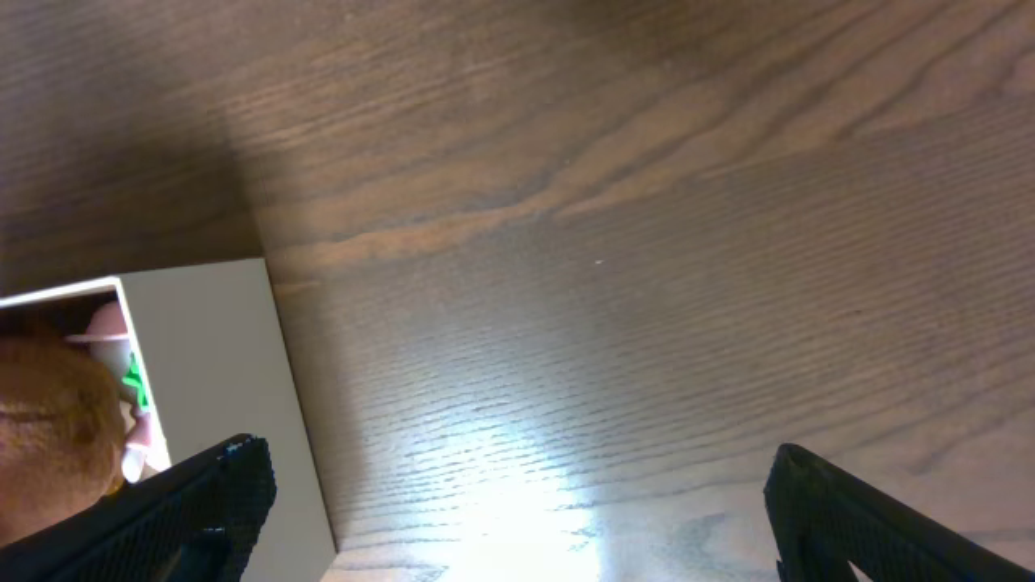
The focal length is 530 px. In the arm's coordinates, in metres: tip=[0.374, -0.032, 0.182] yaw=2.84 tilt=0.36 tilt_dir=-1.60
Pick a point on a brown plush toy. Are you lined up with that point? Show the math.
Brown plush toy: at (62, 438)
Where the gripper would land: (550, 324)
Gap right in the image ≈ -0.242 m
Gap up in the image ≈ -0.056 m
Image right, in the arm's axes = (cos(yaw), sin(yaw)) = (cos(2.84), sin(2.84)) = (-0.955, 0.297)
Image up, in the arm's axes = (-sin(yaw), cos(yaw)) = (-0.297, -0.955)
Move = gap right * image right + gap up * image up = -0.242 * (-0.955, 0.297) + (-0.056) * (-0.297, -0.955) = (0.248, -0.018) m
Target = tip + move = (0.374, -0.032) + (0.248, -0.018) = (0.622, -0.050) m
Length of the move = sqrt(0.248^2 + (-0.018)^2) = 0.249 m
Lined up (within 0.02 m)? 0.249 >= 0.02, so no
